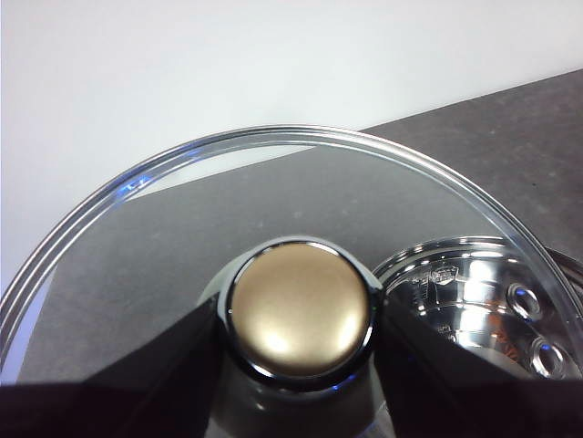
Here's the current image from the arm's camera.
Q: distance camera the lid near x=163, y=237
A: Approximately 73.9 cm
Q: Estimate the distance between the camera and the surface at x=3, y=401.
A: Approximately 5.7 cm
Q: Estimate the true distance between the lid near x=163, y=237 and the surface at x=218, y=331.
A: Approximately 66.4 cm
